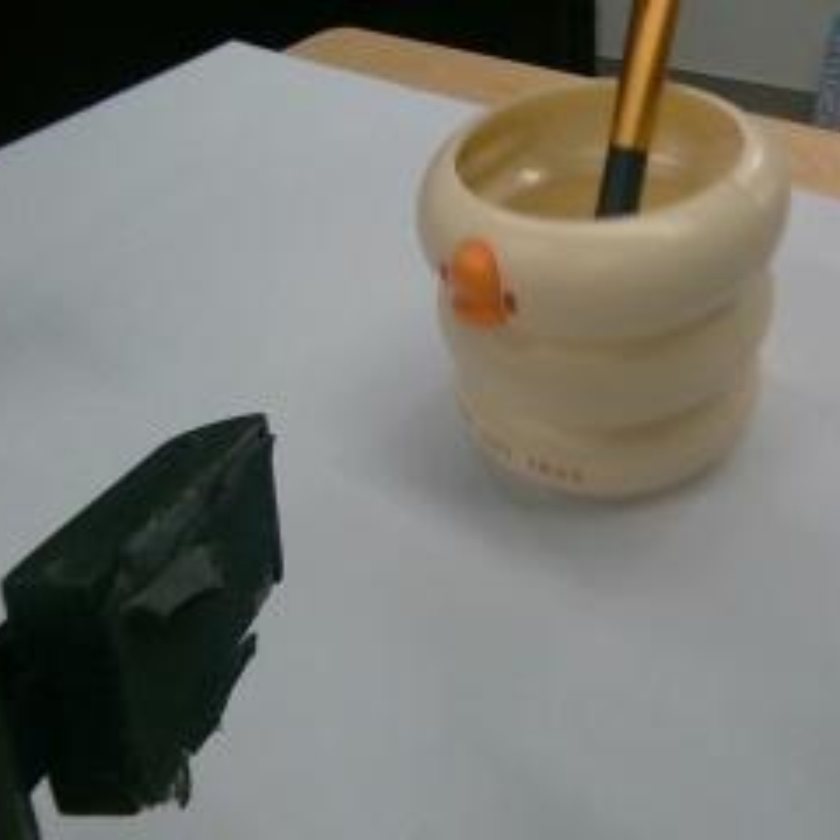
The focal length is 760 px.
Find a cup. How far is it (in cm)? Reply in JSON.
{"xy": [603, 299], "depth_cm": 18.1}
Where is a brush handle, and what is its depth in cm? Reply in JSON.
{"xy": [635, 106], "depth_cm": 19.7}
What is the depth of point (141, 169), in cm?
44.7
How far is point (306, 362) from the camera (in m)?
0.310
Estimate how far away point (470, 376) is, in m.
0.225
